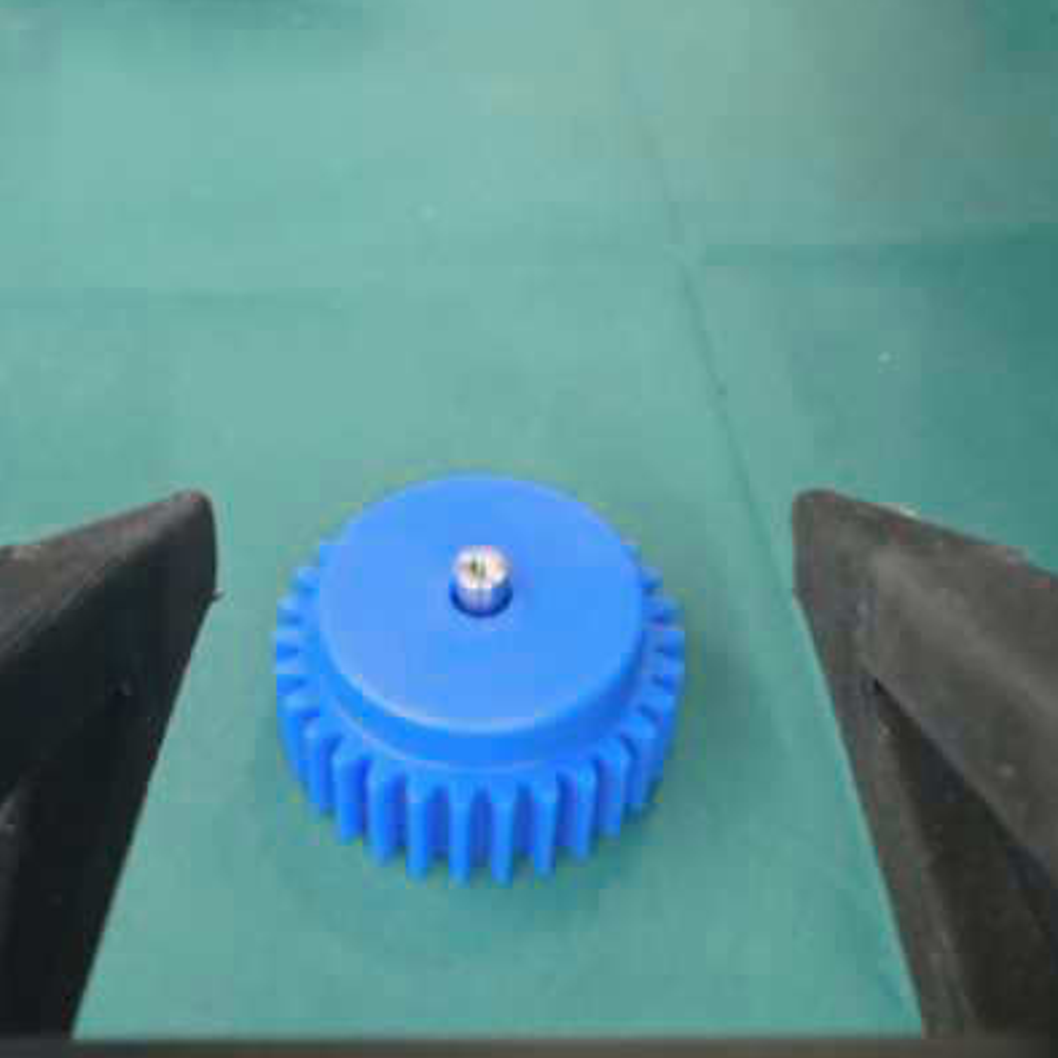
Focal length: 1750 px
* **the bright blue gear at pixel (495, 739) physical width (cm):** 8.2
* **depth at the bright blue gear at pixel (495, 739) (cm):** 32.7
